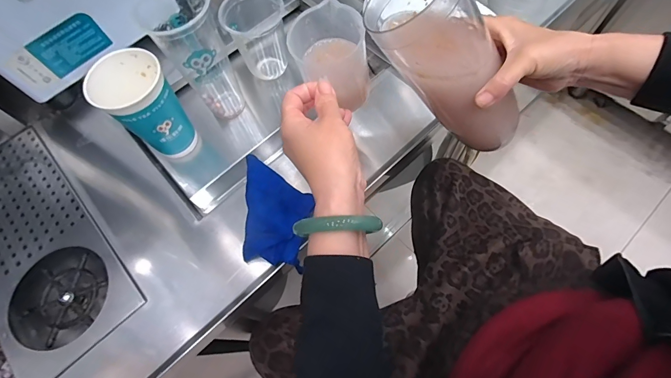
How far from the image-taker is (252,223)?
0.41 m

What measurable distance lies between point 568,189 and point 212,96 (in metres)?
1.17

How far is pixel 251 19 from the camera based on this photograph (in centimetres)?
50.4

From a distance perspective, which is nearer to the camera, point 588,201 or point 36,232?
point 36,232

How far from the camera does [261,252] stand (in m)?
0.41

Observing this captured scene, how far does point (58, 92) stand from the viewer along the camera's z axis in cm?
50.2

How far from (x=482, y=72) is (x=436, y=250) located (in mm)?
297

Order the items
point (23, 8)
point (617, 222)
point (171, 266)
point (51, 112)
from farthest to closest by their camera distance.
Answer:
1. point (617, 222)
2. point (171, 266)
3. point (51, 112)
4. point (23, 8)

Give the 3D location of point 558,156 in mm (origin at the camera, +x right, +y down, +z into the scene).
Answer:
(781, -114, 1233)

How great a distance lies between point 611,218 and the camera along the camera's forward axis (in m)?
1.12

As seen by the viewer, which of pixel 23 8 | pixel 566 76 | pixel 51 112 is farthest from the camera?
pixel 51 112

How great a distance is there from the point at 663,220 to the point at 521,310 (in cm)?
113.1

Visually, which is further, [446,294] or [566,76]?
[446,294]

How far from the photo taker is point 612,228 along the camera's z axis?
1098 millimetres

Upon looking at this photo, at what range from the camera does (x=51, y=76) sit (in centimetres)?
47.7

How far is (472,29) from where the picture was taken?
341 millimetres

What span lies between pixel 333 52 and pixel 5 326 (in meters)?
0.48

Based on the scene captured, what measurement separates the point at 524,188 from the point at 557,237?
79.7 cm

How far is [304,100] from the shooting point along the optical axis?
32.3 centimetres

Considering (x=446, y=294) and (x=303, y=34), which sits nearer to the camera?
(x=303, y=34)

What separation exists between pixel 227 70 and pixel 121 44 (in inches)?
6.10

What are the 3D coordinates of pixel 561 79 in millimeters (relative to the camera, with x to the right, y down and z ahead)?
(213, -104, 332)

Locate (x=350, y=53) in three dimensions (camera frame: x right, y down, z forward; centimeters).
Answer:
(1.6, -14.4, 37.3)
